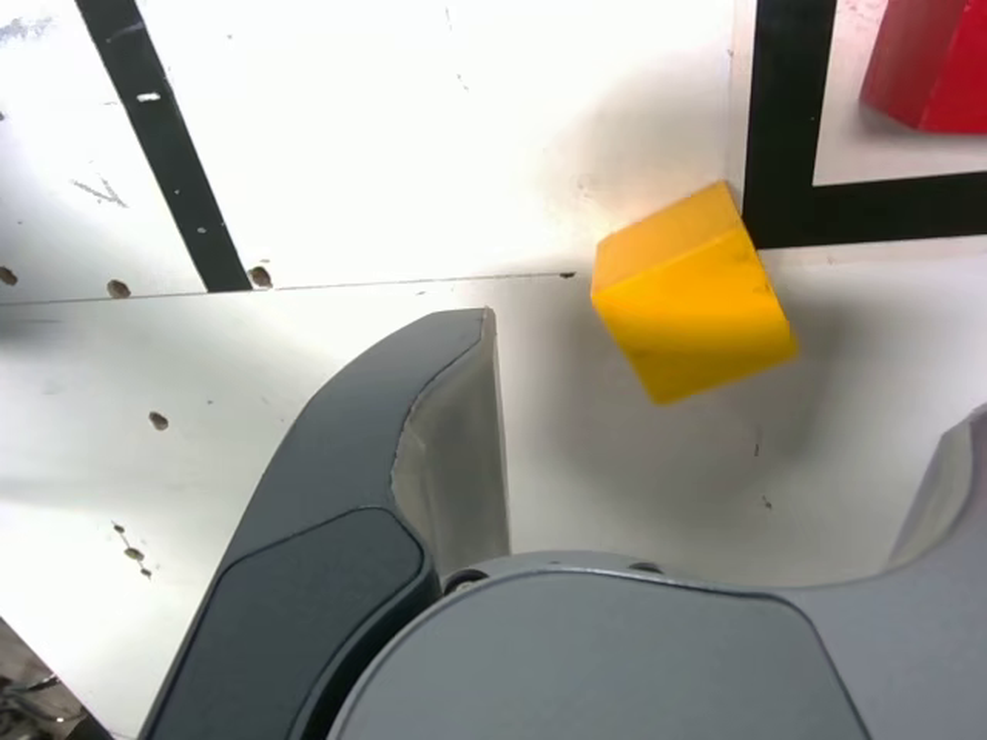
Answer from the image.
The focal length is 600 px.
Prompt: I'd like to know the width of the yellow cube. Answer in inches. Number only.
Response: 1.5

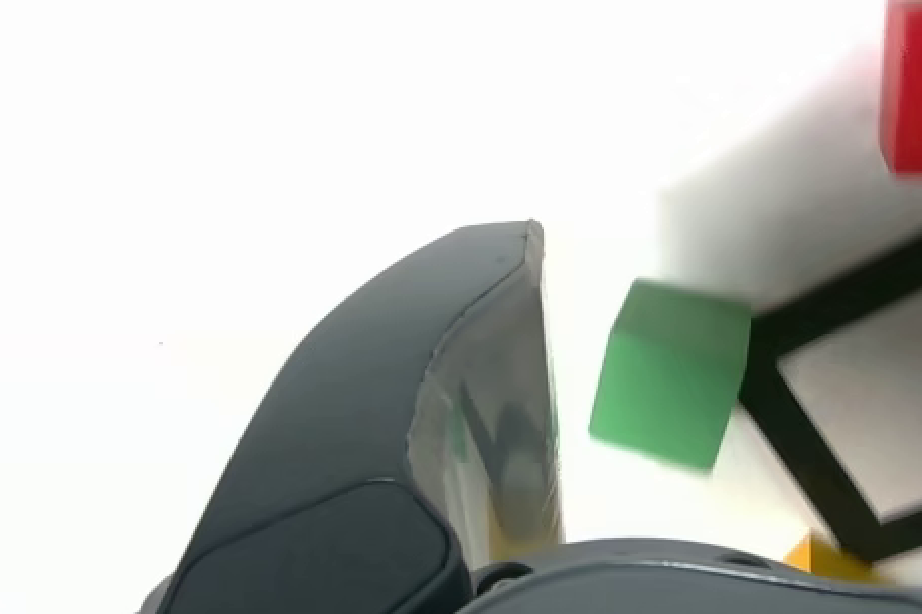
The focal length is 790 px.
Prompt: I'd like to know the width of the green cube. Answer in inches. Number only.
Response: 1.6

